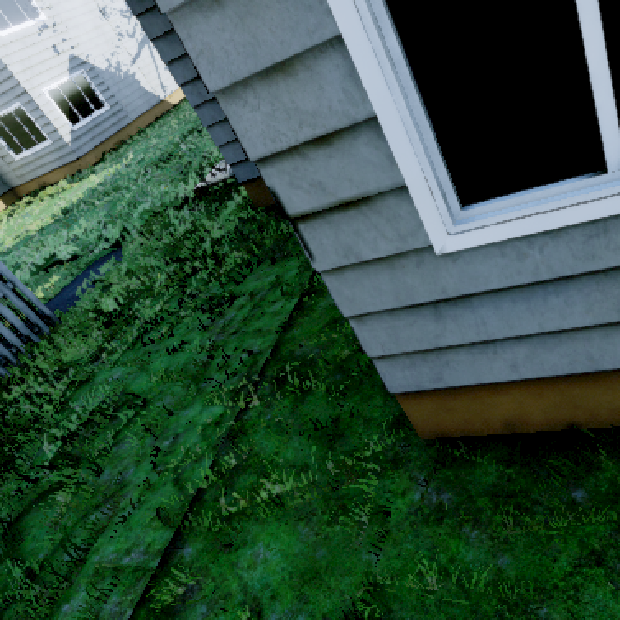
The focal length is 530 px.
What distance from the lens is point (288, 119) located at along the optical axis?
174cm

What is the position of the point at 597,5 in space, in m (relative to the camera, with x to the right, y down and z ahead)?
(0.74, -0.78, 1.26)

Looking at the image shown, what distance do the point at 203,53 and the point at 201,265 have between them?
494 centimetres

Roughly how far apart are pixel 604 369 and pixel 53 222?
13852 millimetres

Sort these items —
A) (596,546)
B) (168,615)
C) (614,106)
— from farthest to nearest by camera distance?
(168,615) → (596,546) → (614,106)

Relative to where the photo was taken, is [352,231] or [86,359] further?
[86,359]

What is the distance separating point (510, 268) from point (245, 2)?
3.93 feet

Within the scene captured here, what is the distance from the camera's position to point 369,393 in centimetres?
327

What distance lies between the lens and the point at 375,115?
5.39 ft

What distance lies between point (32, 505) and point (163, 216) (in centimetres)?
528

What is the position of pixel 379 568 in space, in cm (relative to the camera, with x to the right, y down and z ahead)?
(32, 116, 235)

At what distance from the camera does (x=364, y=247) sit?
1.98 m

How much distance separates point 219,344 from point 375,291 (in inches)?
112

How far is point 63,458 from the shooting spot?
14.3 ft

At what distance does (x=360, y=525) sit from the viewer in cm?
257

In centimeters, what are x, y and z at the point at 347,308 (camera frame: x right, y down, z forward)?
(17, -1, 222)

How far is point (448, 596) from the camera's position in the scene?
6.88ft

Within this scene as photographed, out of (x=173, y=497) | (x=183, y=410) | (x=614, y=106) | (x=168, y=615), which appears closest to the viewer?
(x=614, y=106)

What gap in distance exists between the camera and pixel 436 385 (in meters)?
2.35

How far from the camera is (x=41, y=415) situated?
17.1ft

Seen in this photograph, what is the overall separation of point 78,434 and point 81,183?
1377 cm

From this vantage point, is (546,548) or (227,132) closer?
(546,548)
